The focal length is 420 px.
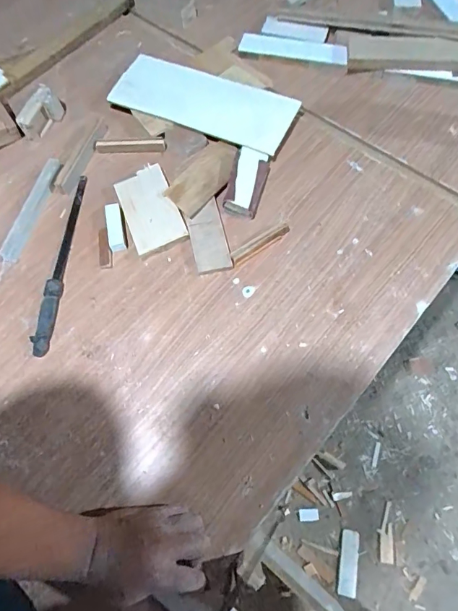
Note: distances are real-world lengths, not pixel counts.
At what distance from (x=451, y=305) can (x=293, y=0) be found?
0.99 meters

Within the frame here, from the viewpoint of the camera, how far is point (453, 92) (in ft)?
2.37

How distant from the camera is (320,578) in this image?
108.4 cm

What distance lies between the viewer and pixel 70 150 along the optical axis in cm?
73.4

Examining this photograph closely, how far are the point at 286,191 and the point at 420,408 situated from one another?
88.9cm

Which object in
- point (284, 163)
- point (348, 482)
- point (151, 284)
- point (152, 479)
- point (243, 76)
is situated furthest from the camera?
point (348, 482)

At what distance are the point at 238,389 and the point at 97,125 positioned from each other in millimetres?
532

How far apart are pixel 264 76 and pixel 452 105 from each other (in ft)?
1.07

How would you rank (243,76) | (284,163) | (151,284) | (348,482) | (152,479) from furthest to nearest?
(348,482) → (243,76) → (284,163) → (151,284) → (152,479)

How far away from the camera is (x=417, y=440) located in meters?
1.20

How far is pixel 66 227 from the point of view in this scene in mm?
672

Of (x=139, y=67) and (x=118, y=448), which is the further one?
(x=139, y=67)

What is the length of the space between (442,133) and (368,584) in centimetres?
106.8

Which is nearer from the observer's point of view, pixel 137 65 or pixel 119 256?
pixel 119 256

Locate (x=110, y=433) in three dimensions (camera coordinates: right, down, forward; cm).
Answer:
(-15.0, 16.2, 53.1)

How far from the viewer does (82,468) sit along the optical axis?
0.52 m

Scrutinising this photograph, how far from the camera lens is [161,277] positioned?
61.6 centimetres

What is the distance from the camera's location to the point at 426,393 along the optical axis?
125.5 cm

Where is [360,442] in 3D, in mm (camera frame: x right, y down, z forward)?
(380, 395, 1214)

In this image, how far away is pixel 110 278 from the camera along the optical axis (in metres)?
0.62

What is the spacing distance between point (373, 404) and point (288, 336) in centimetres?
79.9

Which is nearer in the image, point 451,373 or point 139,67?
point 139,67

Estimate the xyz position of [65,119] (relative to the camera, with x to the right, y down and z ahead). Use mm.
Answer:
(-291, -331, 748)
